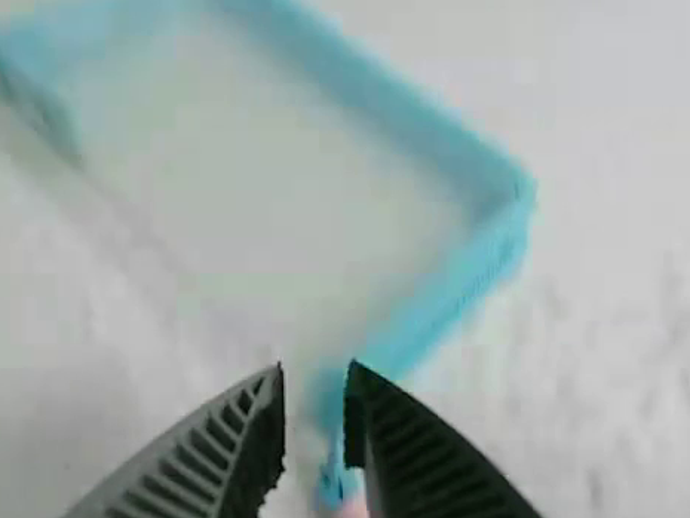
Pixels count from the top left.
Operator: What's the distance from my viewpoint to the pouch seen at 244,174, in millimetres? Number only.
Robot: 276
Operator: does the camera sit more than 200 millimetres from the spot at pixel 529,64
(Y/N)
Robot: Y.
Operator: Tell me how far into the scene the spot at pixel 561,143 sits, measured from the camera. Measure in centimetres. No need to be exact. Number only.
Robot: 30
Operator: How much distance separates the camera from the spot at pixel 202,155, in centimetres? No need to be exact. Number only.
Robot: 28
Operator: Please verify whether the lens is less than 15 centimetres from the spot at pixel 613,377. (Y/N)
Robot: N.
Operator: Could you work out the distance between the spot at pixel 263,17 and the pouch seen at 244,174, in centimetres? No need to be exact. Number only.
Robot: 11
